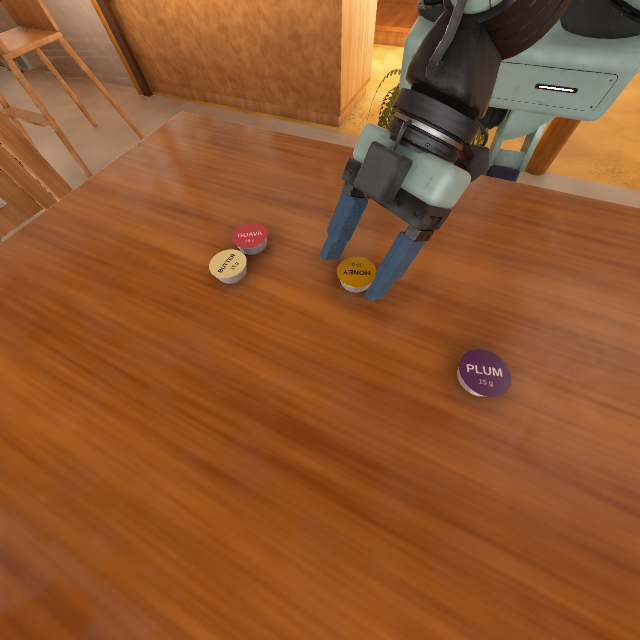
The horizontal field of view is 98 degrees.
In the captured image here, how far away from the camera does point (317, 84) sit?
177.9 centimetres

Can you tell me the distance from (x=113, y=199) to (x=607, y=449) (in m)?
0.668

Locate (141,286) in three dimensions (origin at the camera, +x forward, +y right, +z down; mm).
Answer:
(342, -222, -42)

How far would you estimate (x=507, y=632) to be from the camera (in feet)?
0.597

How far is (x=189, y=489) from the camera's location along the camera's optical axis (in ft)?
0.759

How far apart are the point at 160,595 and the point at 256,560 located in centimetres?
7.1

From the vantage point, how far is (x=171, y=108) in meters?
2.205

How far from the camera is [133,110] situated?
2219 millimetres

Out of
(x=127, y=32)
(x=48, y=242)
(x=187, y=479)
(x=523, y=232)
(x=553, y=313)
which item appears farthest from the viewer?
(x=127, y=32)

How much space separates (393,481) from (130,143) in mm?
2645

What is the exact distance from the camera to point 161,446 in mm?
249

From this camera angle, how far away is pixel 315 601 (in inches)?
7.63

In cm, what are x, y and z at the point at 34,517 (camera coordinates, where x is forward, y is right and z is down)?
(22.7, -23.5, 16.3)

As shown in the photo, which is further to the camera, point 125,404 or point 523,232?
point 523,232

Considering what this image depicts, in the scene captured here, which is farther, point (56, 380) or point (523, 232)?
point (523, 232)

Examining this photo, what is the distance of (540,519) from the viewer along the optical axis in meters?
0.210

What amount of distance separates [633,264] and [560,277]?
0.091 meters

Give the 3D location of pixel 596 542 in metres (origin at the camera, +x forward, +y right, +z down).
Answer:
(0.202, 0.203, 0.164)

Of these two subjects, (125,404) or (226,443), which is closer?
(226,443)

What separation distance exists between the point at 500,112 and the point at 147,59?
2810 mm

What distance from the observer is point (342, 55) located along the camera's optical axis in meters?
1.618

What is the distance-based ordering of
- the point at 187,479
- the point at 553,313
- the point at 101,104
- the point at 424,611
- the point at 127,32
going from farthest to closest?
1. the point at 101,104
2. the point at 127,32
3. the point at 553,313
4. the point at 187,479
5. the point at 424,611

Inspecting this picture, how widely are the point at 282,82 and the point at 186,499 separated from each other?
2402 mm
